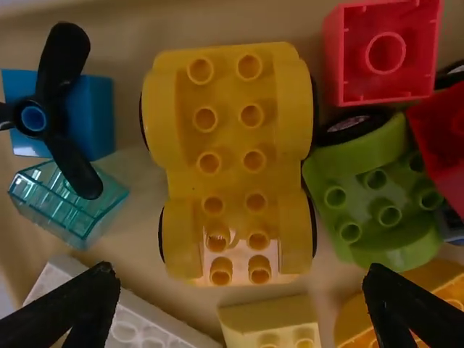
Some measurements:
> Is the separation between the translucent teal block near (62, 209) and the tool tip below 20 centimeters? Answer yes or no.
yes
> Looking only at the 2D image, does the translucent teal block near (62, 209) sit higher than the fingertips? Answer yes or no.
yes
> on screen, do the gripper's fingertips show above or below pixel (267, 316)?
above
